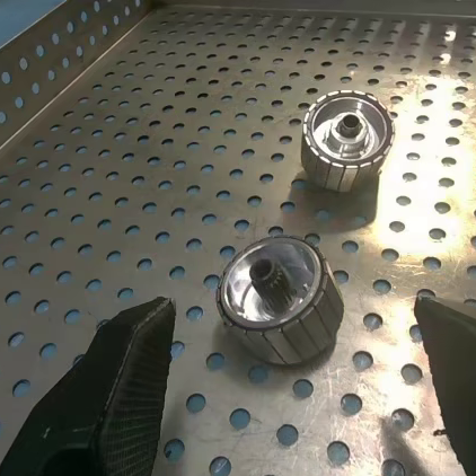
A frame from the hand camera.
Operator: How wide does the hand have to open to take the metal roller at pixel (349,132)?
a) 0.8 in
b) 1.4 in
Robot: b
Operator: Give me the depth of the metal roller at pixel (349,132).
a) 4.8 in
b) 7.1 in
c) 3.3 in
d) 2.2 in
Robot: b
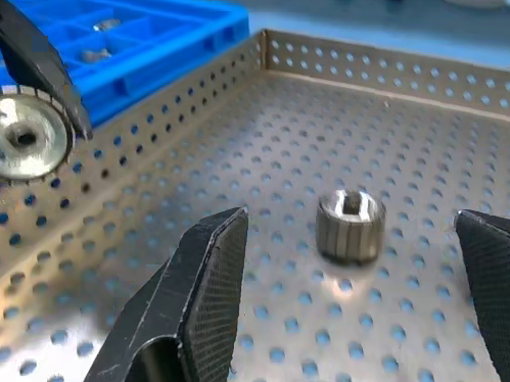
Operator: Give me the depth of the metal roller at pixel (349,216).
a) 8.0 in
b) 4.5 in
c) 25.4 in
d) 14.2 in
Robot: a
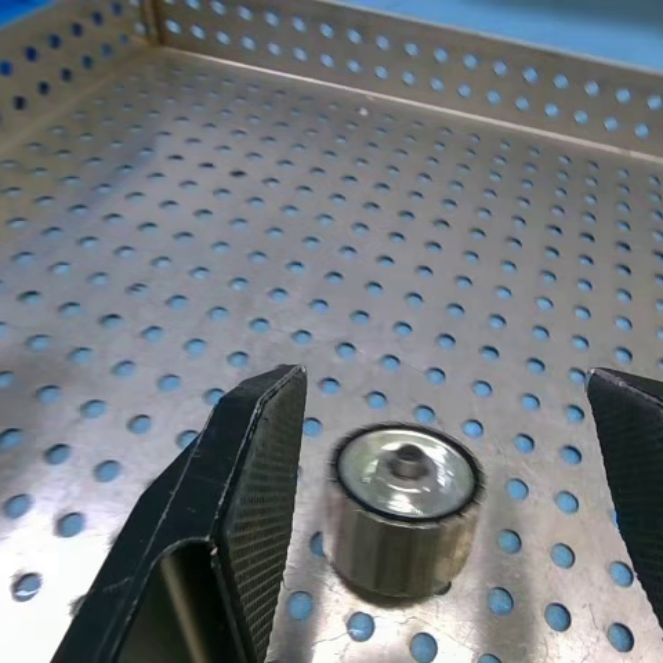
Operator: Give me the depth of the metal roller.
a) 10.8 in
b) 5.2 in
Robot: b
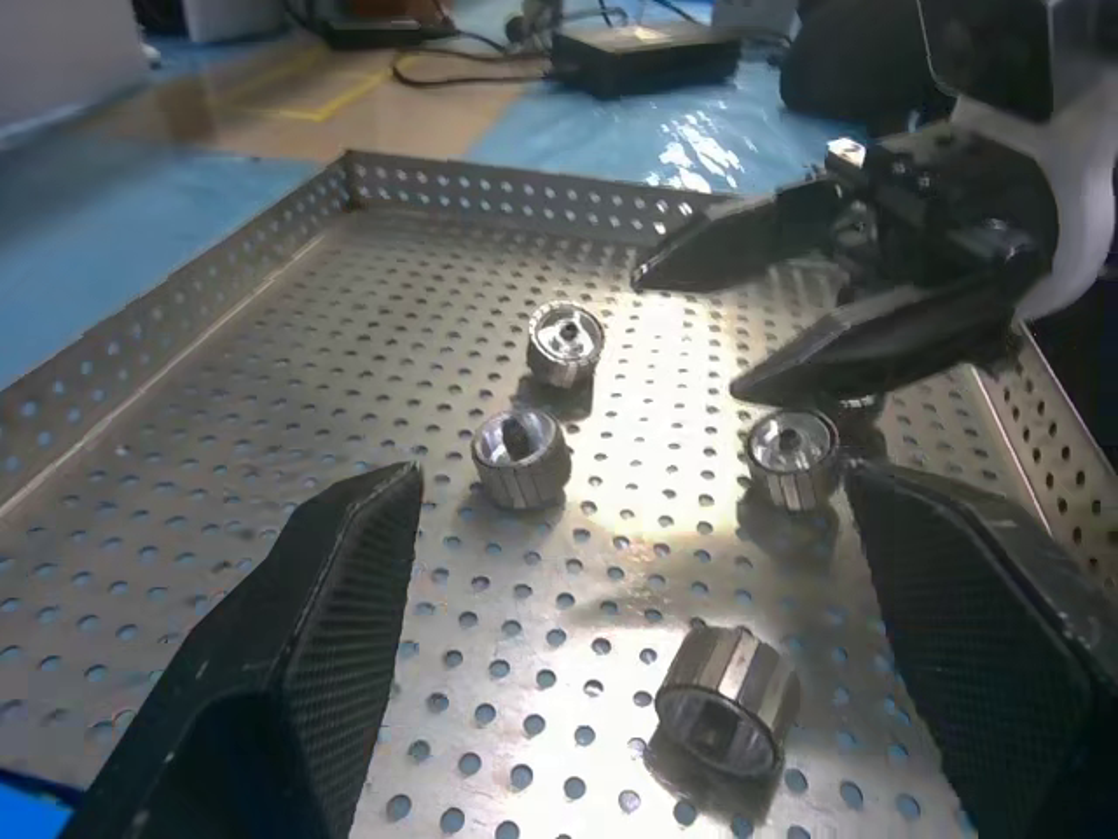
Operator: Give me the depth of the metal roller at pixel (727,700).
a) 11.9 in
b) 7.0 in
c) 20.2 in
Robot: b
